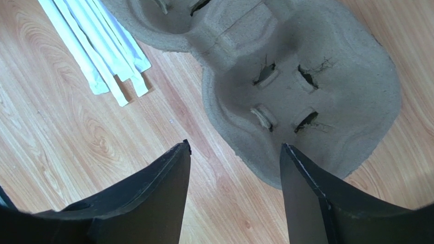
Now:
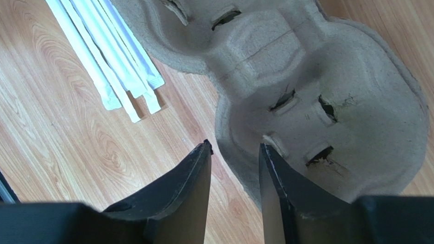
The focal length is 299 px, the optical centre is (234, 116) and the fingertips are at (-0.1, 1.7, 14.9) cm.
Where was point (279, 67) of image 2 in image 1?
[254, 36]
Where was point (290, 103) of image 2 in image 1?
[271, 75]
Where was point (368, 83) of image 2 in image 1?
[339, 43]
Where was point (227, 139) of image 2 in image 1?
[215, 111]
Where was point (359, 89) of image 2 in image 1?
[332, 50]
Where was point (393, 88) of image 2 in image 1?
[362, 44]
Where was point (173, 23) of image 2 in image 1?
[153, 9]
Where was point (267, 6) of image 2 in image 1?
out of view
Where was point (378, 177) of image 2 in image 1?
[360, 127]
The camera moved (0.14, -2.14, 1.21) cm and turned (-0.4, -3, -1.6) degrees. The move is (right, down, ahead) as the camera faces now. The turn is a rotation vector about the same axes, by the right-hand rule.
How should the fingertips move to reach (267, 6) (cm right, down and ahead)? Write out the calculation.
Same point in image 1: out of view, so can't triangulate
Depth ≈ 16.8 cm
Right of the camera = (x - centre x) * depth / focal length = (267 - 234) * 16.8 / 299 = 1.9 cm
Down from the camera = (y - centre y) * depth / focal length = (6 - 116) * 16.8 / 299 = -6.2 cm
From the fingertips = (right, down, depth) - fingertips = (1.9, -6.2, 16.8) - (-0.1, 1.7, 14.9) = (2.0, -7.9, 1.9) cm
Between the fingers? no
